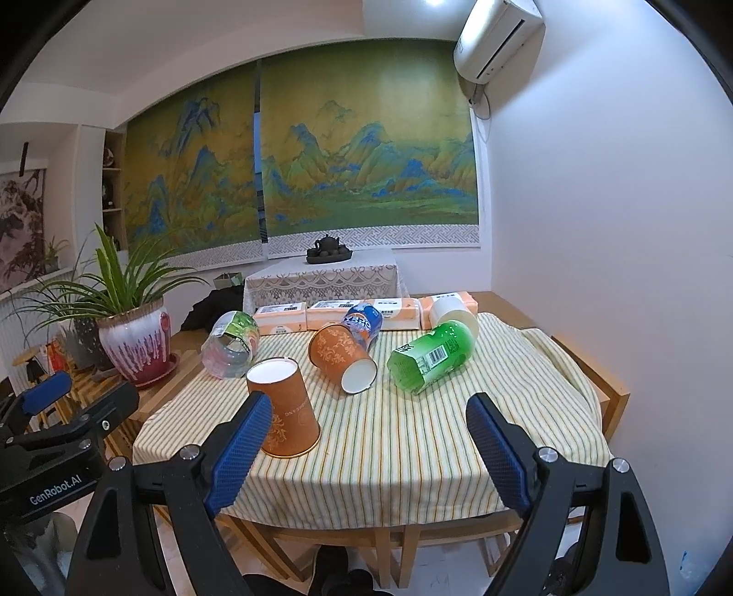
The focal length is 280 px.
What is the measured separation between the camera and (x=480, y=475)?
216 millimetres

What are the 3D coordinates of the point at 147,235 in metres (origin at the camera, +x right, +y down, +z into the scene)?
(-1.927, -0.719, 1.841)

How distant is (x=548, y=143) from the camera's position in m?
0.910

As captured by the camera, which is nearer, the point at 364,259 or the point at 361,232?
the point at 364,259

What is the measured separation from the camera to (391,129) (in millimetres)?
1584

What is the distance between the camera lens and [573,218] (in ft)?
2.891

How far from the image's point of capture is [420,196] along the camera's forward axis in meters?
1.747

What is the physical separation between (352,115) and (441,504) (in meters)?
2.046

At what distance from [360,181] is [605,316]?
1.608 metres

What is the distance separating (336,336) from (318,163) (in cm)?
170.8

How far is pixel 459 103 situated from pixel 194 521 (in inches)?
87.00

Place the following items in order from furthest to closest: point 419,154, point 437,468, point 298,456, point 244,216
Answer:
point 244,216, point 419,154, point 298,456, point 437,468

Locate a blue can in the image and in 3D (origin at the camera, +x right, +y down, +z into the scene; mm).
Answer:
(363, 322), at (-7, 8, 449)

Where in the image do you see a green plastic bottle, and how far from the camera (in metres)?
(431, 358), 0.339 metres

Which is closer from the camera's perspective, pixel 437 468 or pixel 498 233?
pixel 437 468

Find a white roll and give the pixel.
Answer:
(451, 314)

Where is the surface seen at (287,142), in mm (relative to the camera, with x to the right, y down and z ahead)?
(-551, -1205, 1625)

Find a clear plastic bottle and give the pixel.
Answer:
(230, 344)

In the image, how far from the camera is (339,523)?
243mm

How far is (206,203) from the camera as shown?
5.770ft

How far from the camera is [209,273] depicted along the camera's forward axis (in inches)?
76.38
